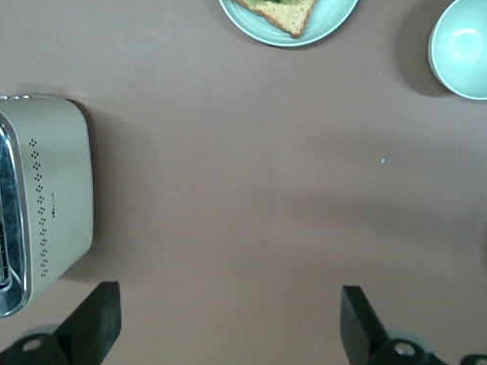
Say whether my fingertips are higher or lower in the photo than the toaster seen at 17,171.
In the photo, the fingertips appear lower than the toaster seen at 17,171.
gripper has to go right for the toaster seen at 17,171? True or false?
False.
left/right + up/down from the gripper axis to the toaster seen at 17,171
The sideways and vertical offset from the gripper's axis to the toaster seen at 17,171 is 0.241 meters to the left and 0.034 meters up.
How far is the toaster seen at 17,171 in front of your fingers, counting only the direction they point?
The fingertips would come level with the toaster seen at 17,171 after a forward move of 0.233 meters.
